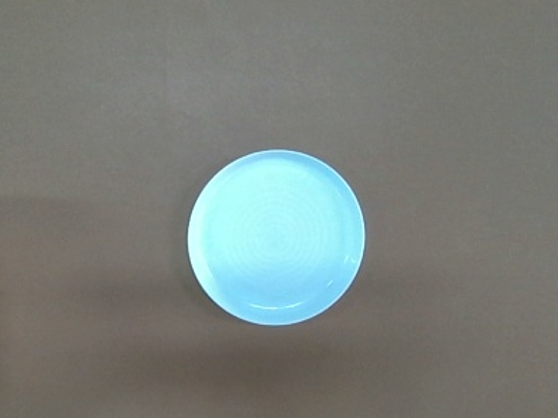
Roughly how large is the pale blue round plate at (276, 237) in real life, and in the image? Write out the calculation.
True span ≈ 18.6 cm
Edges: (187, 237), (365, 237)
Span in pixels = 365 − 187 = 178 px
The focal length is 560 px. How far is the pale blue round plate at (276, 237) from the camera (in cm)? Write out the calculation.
Distance from the camera = focal length × true span / span in pixels = 560 × 18.6 / 178 = 58.5 cm
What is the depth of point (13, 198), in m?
0.59
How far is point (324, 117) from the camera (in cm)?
57.5
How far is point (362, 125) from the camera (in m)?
0.58
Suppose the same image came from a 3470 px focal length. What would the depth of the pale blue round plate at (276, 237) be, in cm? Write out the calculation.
Distance from the camera = focal length × true span / span in pixels = 3470 × 18.6 / 178 = 362.6 cm
